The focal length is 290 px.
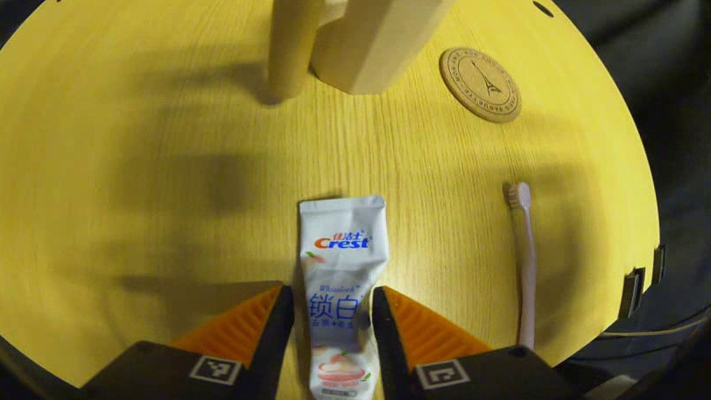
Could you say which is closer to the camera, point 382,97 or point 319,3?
point 319,3

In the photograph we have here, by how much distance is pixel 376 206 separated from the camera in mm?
161

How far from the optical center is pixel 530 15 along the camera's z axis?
0.987ft

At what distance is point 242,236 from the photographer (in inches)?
6.30

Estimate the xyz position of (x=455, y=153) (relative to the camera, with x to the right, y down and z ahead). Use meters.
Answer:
(0.078, -0.039, 0.204)

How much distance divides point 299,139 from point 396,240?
0.099 meters

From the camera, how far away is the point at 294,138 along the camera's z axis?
0.178 m

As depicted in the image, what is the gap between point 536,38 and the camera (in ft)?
0.927

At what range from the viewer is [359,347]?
0.138m

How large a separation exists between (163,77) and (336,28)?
0.143 metres

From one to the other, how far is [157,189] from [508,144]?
28.0 cm

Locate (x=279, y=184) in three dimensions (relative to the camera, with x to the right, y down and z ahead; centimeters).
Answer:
(-4.7, -1.1, 17.1)

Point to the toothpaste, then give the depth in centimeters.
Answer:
(340, 290), 14.4 centimeters

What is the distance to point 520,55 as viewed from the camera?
0.258m

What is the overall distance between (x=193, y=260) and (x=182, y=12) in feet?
0.829

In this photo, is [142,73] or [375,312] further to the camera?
[142,73]

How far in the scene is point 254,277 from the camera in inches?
6.20

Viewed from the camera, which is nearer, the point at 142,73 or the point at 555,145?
the point at 142,73
